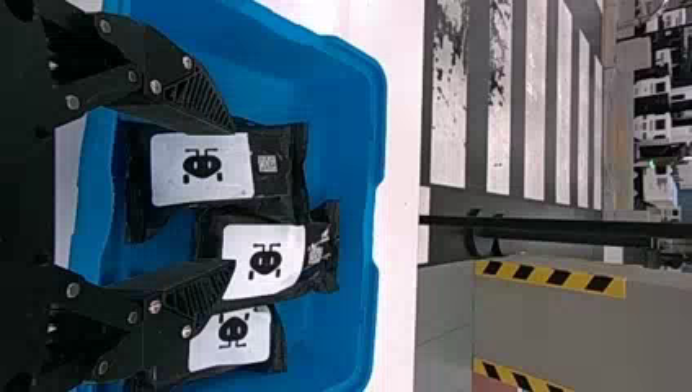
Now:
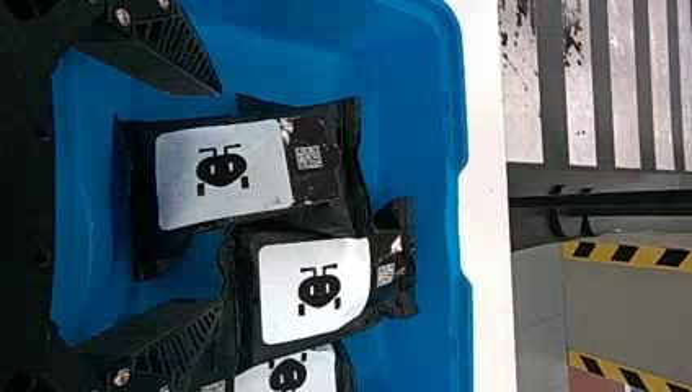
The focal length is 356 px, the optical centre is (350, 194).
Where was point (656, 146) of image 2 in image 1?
[557, 182]
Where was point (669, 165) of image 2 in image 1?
[566, 200]
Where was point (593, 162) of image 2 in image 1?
[506, 191]
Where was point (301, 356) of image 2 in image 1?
[244, 316]
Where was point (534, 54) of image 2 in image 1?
[464, 91]
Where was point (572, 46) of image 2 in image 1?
[495, 88]
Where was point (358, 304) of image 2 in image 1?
[293, 276]
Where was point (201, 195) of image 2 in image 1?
[186, 183]
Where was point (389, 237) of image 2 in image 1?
[320, 228]
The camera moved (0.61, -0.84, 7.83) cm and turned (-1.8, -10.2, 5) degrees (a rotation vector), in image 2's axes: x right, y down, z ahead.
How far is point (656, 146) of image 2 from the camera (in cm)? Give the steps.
In image 1: (557, 182)
Lens distortion: small
Corrected for the turn = (557, 182) rotated by (1.8, 10.2, -5) degrees = (651, 145)
Disparity in x = 651 - 656 = -5 px, too small to triangulate
Estimated depth ≈ 311.5 cm
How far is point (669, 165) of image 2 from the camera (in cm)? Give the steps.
In image 1: (566, 200)
Lens distortion: small
Corrected for the turn = (566, 200) rotated by (1.8, 10.2, -5) degrees = (664, 164)
Disparity in x = 664 - 669 = -5 px, too small to triangulate
Estimated depth ≈ 330.4 cm
